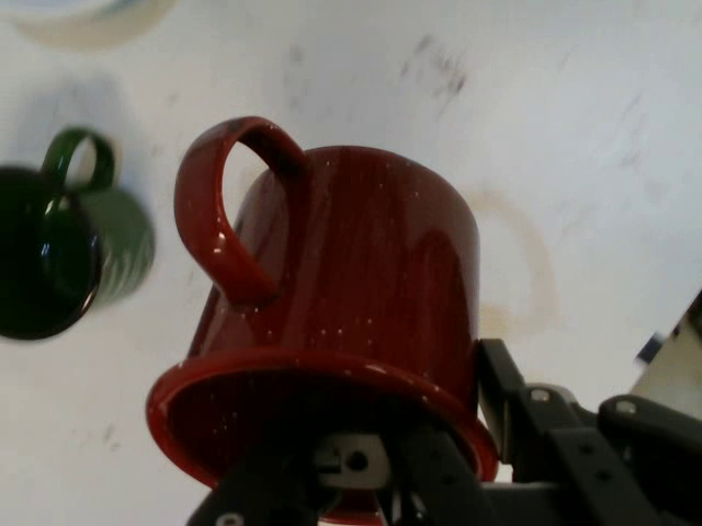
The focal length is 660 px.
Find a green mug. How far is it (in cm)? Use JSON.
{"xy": [60, 252], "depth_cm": 40.7}
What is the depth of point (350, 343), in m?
0.13
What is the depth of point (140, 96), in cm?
39.2
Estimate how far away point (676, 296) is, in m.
0.36
